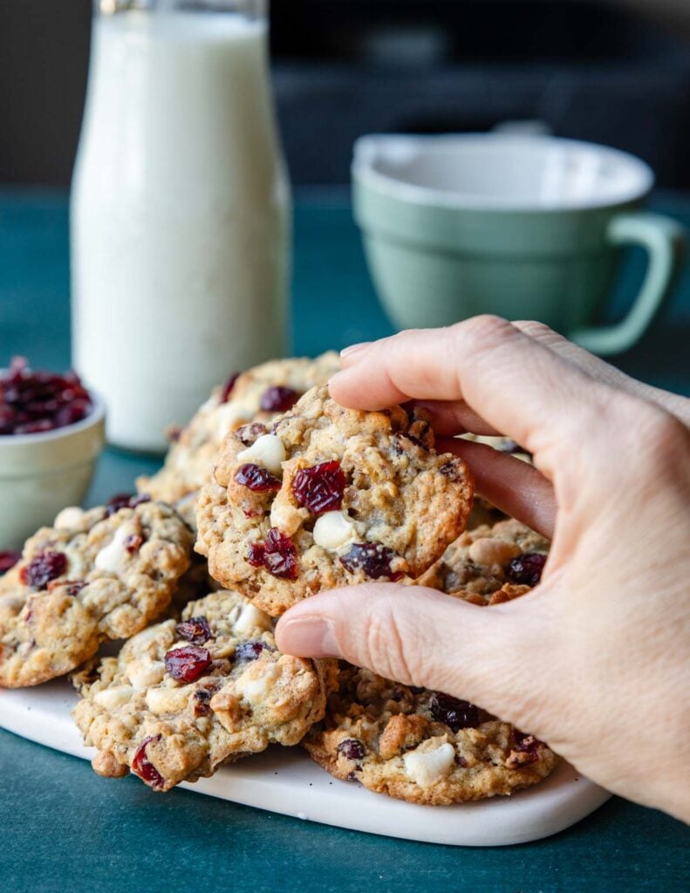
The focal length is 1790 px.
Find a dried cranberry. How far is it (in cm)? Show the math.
Pixel: (371, 561)
Opposite edges: (342, 555), (401, 574)
Apparent size = √((401 - 342)² + (574 - 555)²) = 62 px
True size ≈ 1.5 cm
Distance from the camera = focal length · true size / apparent size = 1790 · 1.5 / 62 = 43.3 cm
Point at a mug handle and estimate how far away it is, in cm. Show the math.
Pixel: (652, 284)
Opposite edges: (608, 354), (663, 216)
Apparent size = √((663 - 608)² + (354 - 216)²) = 149 px
True size ≈ 6.1 cm
Distance from the camera = focal length · true size / apparent size = 1790 · 6.1 / 149 = 73.3 cm
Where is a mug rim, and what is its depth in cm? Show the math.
Pixel: (487, 202)
Opposite edges: (353, 165), (653, 181)
Apparent size = √((653 - 353)² + (181 - 165)²) = 300 px
True size ≈ 12.8 cm
Distance from the camera = focal length · true size / apparent size = 1790 · 12.8 / 300 = 76.4 cm
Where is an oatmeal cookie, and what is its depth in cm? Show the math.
Pixel: (328, 503)
Opposite edges: (200, 529), (467, 473)
Apparent size = √((467 - 200)² + (529 - 473)²) = 273 px
True size ≈ 7.0 cm
Distance from the camera = focal length · true size / apparent size = 1790 · 7.0 / 273 = 45.9 cm
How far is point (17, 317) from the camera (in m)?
0.825
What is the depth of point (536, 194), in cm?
82.7
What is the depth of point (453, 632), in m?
0.426
